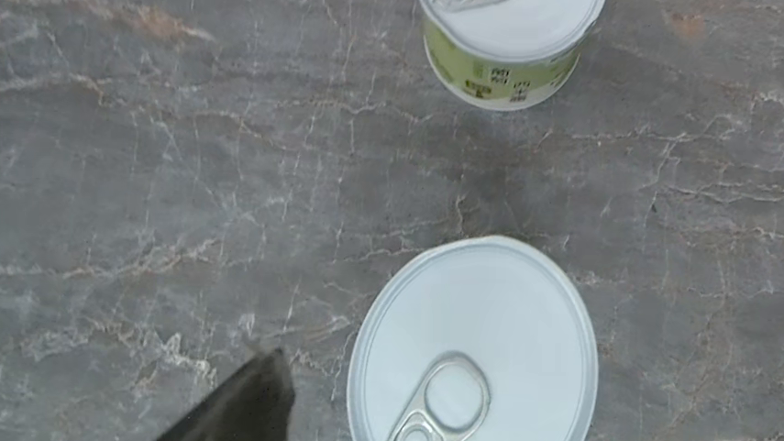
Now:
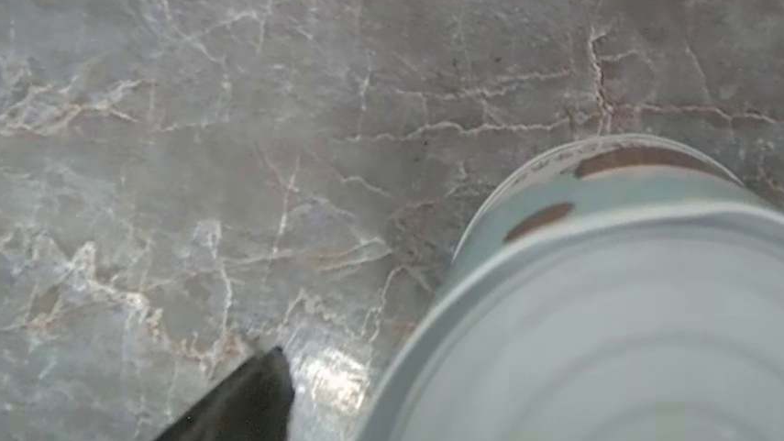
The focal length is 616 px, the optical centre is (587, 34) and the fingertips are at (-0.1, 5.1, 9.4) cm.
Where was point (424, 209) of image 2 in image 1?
[368, 298]
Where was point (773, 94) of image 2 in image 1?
[549, 223]
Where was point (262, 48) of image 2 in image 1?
[285, 217]
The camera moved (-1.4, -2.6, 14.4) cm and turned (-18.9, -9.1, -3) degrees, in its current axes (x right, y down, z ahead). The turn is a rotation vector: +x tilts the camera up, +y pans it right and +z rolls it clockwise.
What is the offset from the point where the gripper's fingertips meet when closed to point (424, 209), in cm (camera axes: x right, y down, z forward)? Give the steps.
Same point in image 1: (368, 298)
Lens distortion: small, but non-square pixels can throw off triangulation
Estimated depth ≈ 12.7 cm
Right of the camera ≈ -3.4 cm
Down from the camera ≈ 3.4 cm
Offset = (right, down, depth) − fingertips = (-3.4, 3.4, 12.7) − (-0.1, 5.1, 9.4) = (-3.3, -1.7, 3.3) cm
Between the fingers? no
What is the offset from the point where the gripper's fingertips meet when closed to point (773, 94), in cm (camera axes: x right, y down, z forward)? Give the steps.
Same point in image 1: (549, 223)
Lens distortion: small
Corrected for the turn = (549, 223) rotated by (18.9, 9.1, 3) degrees = (643, 14)
Disparity in x = 643 − 773 = -130 px
Pixels from centre = 643 − 587 = 56 px
Depth = (focal length × move right − pixels from centre × move ahead) / disparity = (616 × (-1.4) − 56 × 14.4) / (-130) = (-862.4 − 806.4) / (-130) = -1668.8 / (-130) = 12.8 cm
Right of the camera = (x − centre x) × depth / focal length = (773 − 587) × 12.8 / 616 = 3.9 cm
Down from the camera = (y − centre y) × depth / focal length = (94 − 34) × 12.8 / 616 = 1.2 cm
Offset = (right, down, depth) − fingertips = (3.9, 1.2, 12.8) − (-0.1, 5.1, 9.4) = (4.0, -3.9, 3.4) cm
Between the fingers? no
